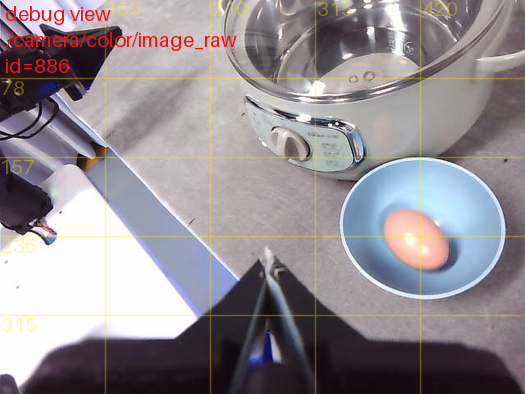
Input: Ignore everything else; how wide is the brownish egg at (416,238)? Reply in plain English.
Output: 0.041 m, roughly.
